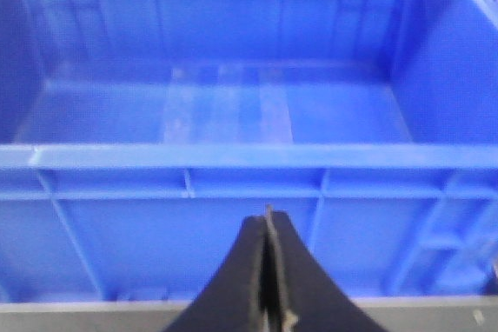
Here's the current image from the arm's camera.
What's the approach distance from the fingertips to the blue crate at column 182, row 82?
Estimated 39.1 cm.
Left/right offset of the blue crate at column 182, row 82 with respect to the end effector?
Should be 9.4 cm left.
